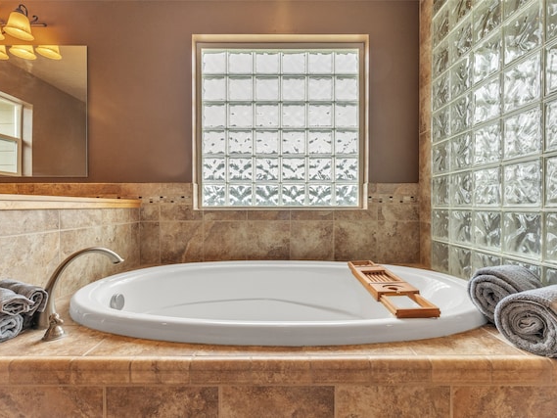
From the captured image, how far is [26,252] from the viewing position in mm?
1110

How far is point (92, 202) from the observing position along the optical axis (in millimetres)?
1464

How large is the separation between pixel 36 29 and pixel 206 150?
1.32 meters

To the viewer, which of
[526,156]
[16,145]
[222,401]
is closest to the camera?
[222,401]

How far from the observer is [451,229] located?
1.58 meters

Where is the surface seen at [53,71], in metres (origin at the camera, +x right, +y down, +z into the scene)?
(-1.45, -0.89, 2.00)

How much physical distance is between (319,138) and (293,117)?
0.23m

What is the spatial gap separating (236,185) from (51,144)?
3.93ft

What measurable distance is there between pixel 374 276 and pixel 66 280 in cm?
135

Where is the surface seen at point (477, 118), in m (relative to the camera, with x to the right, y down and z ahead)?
(0.90, -0.41, 1.36)

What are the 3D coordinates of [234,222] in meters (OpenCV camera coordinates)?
(-0.28, 0.09, 1.98)

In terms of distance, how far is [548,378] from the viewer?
0.67 metres

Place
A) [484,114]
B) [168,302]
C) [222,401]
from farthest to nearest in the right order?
[168,302] > [484,114] > [222,401]

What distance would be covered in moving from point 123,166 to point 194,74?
2.49ft

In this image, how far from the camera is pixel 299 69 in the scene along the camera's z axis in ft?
6.80

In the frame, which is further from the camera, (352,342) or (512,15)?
(512,15)

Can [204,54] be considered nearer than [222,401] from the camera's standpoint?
No

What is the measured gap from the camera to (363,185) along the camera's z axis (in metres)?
2.03

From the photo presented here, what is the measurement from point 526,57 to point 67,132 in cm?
241

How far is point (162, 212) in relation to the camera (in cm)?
198

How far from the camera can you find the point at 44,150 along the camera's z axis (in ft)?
6.52

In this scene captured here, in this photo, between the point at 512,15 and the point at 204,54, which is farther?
the point at 204,54

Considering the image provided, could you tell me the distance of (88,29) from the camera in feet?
6.59
